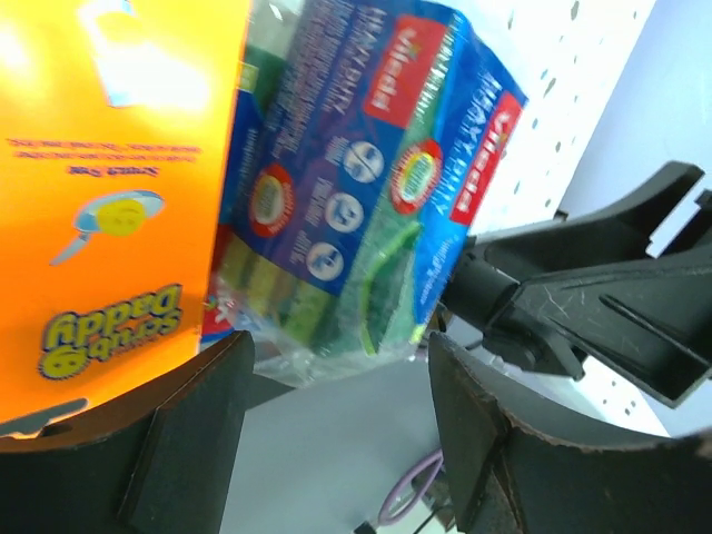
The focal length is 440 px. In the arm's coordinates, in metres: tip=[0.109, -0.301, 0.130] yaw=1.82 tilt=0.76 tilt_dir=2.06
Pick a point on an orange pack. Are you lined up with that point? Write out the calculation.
Orange pack: at (117, 88)
Spot straight below the gripper: (337, 341)
Gap right in the picture ~ -0.035 m
Gap up in the picture ~ 0.082 m
Picture right, in the arm's axes = (cos(yaw), sin(yaw)) = (cos(1.82), sin(1.82)) = (-0.247, 0.969)
Picture up, in the arm's axes = (-sin(yaw), cos(yaw)) = (-0.969, -0.247)
Move = gap right * picture right + gap up * picture up = -0.035 * (-0.247, 0.969) + 0.082 * (-0.969, -0.247) = (-0.071, -0.054) m
Target = tip + move = (0.109, -0.301) + (-0.071, -0.054) = (0.038, -0.355) m
Length of the move = sqrt((-0.071)**2 + (-0.054)**2) = 0.089 m
Lined up (within 0.02 m)? 0.089 >= 0.02, so no
